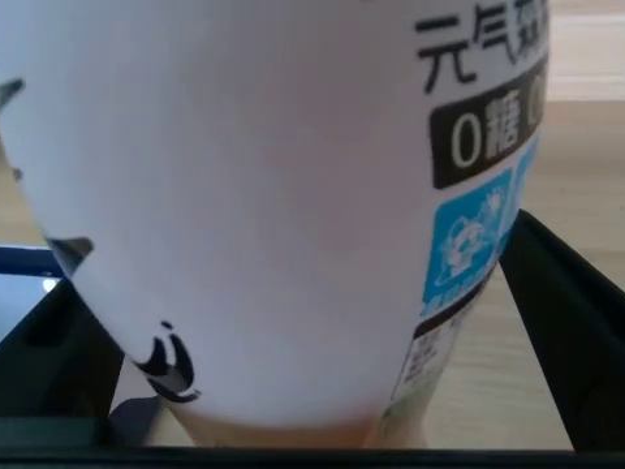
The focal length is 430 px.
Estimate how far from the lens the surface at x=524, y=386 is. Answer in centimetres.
17.8 centimetres
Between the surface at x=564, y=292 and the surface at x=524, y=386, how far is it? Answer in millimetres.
106 millimetres
